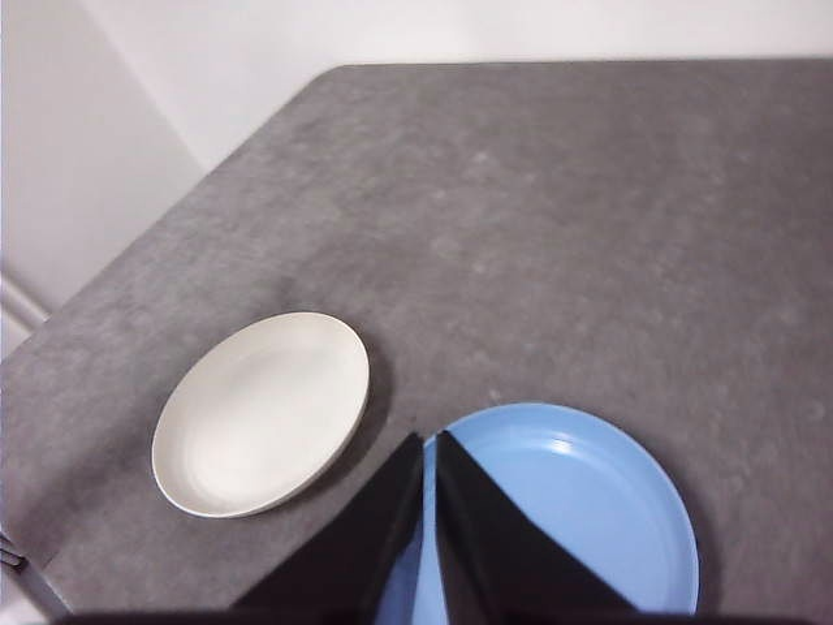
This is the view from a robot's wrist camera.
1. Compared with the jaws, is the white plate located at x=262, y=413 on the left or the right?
Left.
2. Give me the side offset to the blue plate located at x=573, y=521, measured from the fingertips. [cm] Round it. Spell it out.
Right nine centimetres.
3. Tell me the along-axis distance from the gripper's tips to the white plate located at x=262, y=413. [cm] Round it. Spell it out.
Thirty-five centimetres.
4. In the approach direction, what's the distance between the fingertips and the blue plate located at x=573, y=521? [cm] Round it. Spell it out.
Nineteen centimetres.
